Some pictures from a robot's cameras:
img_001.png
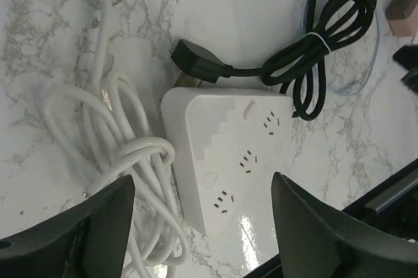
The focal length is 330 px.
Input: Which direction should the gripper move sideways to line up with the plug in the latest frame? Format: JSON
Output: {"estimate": "right"}
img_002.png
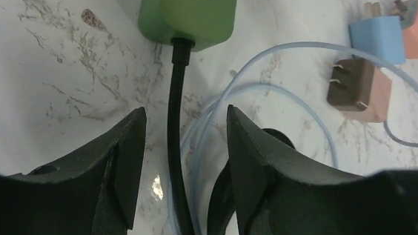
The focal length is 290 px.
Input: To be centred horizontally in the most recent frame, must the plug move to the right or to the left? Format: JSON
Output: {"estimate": "left"}
